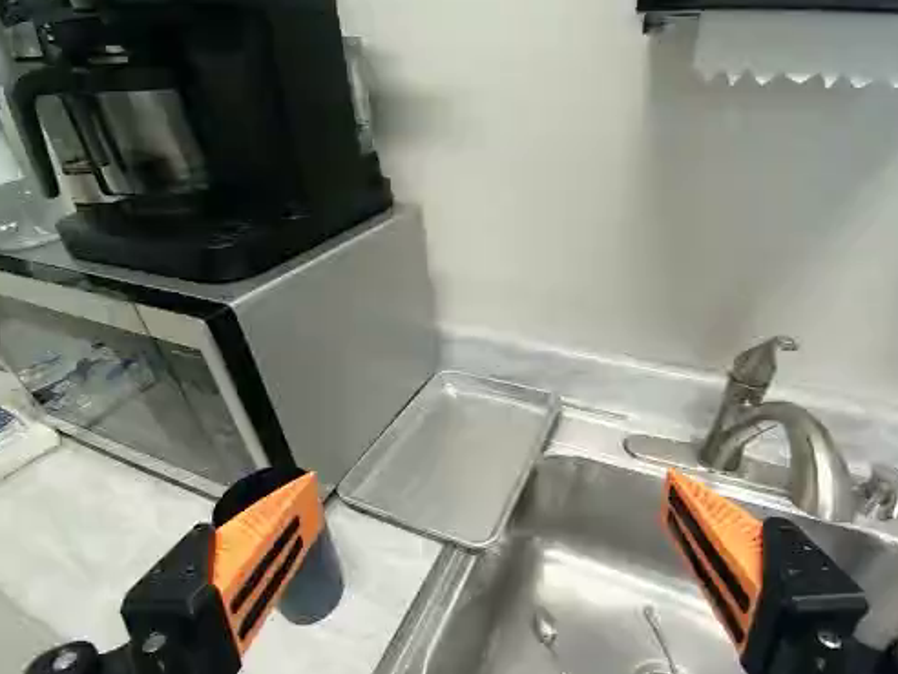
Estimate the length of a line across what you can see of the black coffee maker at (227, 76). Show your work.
Physical size ≈ 32.0 cm
Opposite edges: (20, 130), (344, 47)
Size in the image = √((344 - 20)² + (130 - 47)²) = 334 px
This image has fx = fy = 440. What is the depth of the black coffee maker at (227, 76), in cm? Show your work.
Distance = focal length × physical size / size in the image = 440 × 32.0 / 334 = 42.2 cm
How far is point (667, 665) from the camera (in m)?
0.630
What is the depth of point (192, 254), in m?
0.401
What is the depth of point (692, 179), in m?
0.549
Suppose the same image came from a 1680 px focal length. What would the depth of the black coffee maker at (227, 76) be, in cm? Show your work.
Distance = focal length × physical size / size in the image = 1680 × 32.0 / 334 = 161.0 cm
